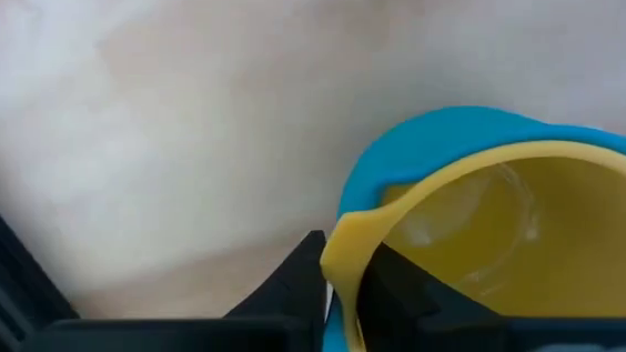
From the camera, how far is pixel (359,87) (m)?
0.130 m

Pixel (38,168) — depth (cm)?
16.0 cm

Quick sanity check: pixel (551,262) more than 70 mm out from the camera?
yep

